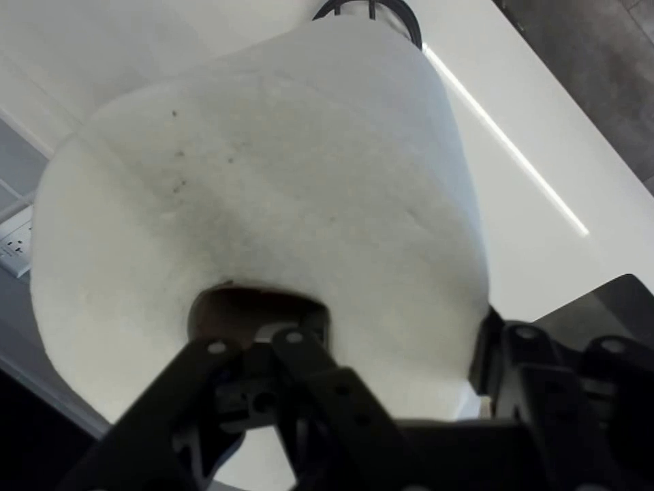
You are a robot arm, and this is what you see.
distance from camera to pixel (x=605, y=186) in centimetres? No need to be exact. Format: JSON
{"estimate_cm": 77}
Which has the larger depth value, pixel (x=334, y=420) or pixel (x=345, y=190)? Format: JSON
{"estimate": "pixel (x=345, y=190)"}
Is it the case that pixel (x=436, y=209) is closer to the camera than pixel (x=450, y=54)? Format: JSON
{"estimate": true}
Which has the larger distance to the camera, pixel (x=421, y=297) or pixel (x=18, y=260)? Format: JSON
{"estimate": "pixel (x=18, y=260)"}
